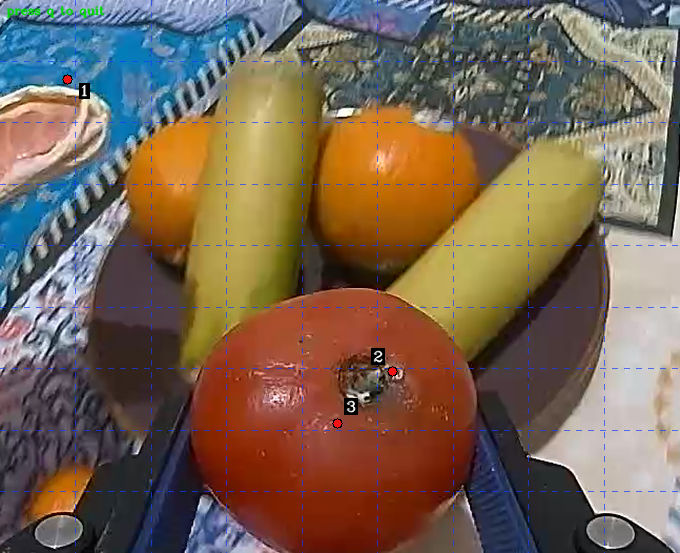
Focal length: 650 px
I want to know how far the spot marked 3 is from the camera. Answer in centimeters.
9
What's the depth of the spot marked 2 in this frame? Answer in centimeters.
10
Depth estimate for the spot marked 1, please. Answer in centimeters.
36
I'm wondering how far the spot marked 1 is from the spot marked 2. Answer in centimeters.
34
